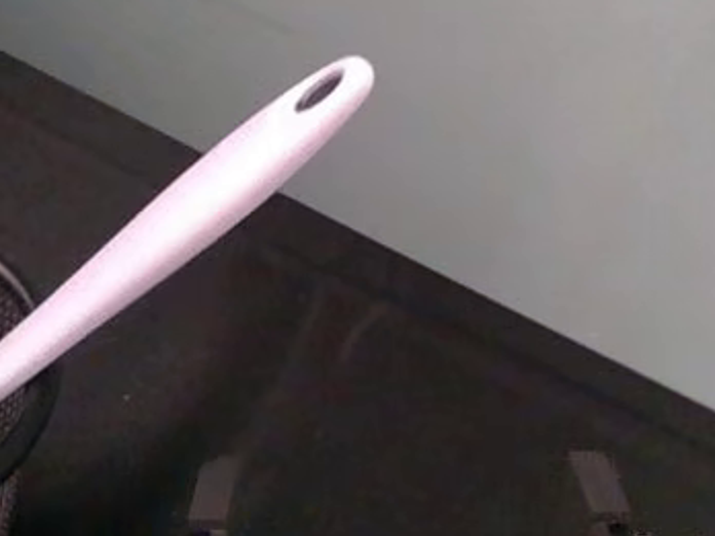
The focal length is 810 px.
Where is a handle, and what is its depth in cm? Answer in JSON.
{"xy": [251, 163], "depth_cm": 14.2}
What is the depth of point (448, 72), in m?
0.674
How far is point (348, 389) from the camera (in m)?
0.324
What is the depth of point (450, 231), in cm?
74.0
